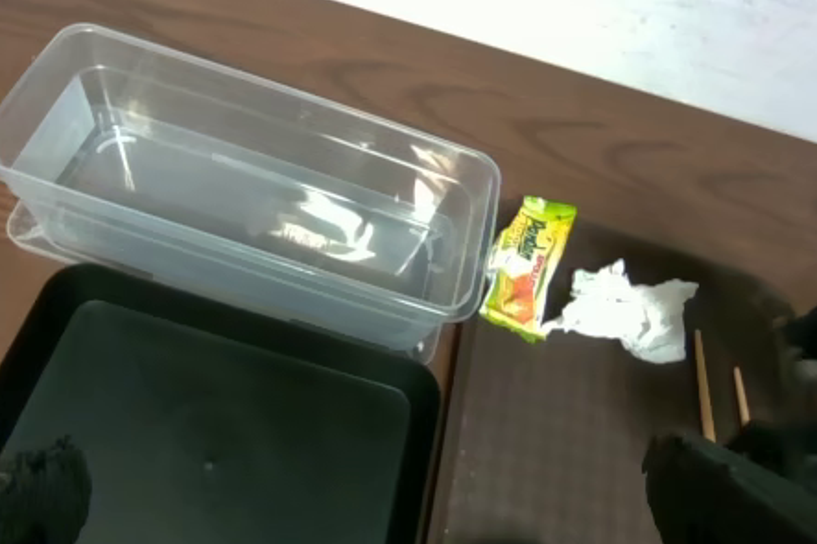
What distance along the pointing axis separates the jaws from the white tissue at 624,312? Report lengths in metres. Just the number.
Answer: 0.339
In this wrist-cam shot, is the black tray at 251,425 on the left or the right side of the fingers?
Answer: left
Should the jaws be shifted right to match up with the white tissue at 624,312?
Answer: Yep
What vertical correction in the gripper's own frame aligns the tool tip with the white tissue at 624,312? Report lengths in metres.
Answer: down by 0.183
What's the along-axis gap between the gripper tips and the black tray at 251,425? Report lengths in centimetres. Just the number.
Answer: 23.9
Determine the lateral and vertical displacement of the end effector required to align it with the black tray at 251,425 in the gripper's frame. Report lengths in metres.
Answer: left by 0.075, then down by 0.209
